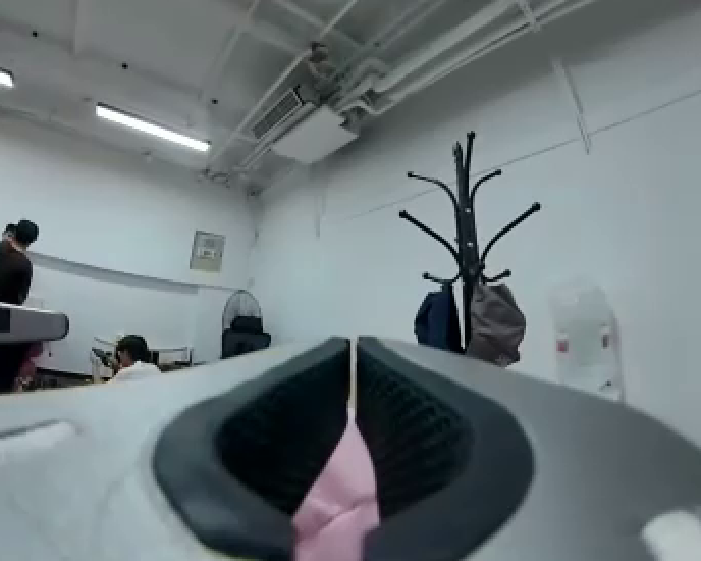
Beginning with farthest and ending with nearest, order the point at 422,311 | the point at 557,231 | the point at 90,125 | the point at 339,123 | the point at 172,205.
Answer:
the point at 172,205, the point at 90,125, the point at 339,123, the point at 557,231, the point at 422,311

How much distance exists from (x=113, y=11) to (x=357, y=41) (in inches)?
93.06

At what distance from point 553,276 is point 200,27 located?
3.377 meters

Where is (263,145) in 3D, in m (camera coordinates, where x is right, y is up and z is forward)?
(-1.083, 1.600, 3.419)

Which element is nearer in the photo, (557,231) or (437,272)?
(557,231)

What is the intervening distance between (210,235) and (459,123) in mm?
3927

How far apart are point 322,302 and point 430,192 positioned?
1.637m

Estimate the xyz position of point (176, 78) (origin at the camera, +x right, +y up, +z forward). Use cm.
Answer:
(-196.6, 208.3, 259.3)

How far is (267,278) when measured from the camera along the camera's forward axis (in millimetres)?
4397

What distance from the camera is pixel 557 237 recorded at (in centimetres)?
155.5

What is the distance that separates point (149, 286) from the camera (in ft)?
12.787

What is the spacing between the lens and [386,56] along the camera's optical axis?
7.432 ft

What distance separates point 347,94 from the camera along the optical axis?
223.1cm

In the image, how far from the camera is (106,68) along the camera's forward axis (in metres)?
2.307

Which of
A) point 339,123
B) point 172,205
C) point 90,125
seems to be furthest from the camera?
point 172,205

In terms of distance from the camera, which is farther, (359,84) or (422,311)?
(359,84)

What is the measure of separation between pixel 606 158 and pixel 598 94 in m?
0.407

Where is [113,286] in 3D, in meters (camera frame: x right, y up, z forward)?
(-3.089, -0.257, 3.567)

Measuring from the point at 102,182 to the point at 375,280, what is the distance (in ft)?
12.681

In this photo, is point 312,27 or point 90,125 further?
point 90,125

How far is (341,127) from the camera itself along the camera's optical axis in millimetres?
2620

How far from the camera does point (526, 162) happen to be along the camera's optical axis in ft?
5.485

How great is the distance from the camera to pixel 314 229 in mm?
3553
